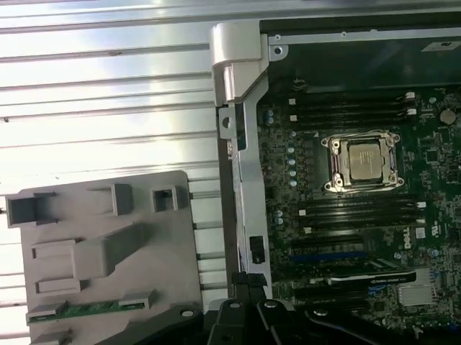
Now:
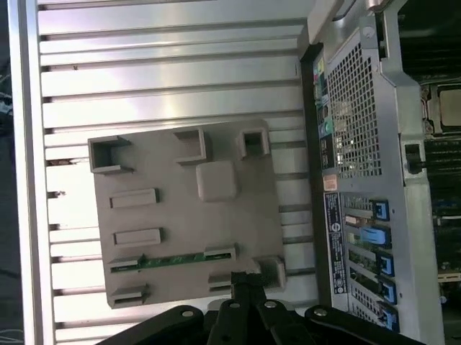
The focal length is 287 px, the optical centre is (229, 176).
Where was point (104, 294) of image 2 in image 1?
[29, 338]
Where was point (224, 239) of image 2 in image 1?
[143, 286]
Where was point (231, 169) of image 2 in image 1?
[101, 250]
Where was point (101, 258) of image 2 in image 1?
[27, 304]
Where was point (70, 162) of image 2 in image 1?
[3, 211]
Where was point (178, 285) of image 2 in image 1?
[99, 330]
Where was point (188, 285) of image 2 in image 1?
[108, 330]
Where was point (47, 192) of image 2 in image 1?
out of view
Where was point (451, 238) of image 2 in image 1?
[360, 287]
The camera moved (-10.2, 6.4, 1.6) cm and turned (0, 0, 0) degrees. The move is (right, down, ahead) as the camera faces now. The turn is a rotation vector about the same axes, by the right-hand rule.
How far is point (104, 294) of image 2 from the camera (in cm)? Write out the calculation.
Same point in image 1: (29, 338)
Lens distortion: small
With the camera's turn undone = (29, 338) rotated by (0, 0, 0) degrees = (29, 338)
Disparity in x = 29 − 104 = -75 px
Pixels from centre = 29 − 229 = -200 px
Depth = (focal length × move right − pixels from centre × move ahead) ÷ disparity = (287 × (-10.2) − (-200) × 1.6) ÷ (-75) = (-2927.4 − (-320)) ÷ (-75) = -2607.4 ÷ (-75) = 34.8 cm
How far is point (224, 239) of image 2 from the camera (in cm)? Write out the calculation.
Same point in image 1: (143, 286)
Lens distortion: small
With the camera's turn undone = (143, 286) rotated by (0, 0, 0) degrees = (143, 286)
Disparity in x = 143 − 224 = -81 px
Pixels from centre = 143 − 229 = -86 px
Depth = (focal length × move right − pixels from centre × move ahead) ÷ disparity = (287 × (-10.2) − (-86) × 1.6) ÷ (-81) = (-2927.4 − (-137.6)) ÷ (-81) = -2789.8 ÷ (-81) = 34.4 cm
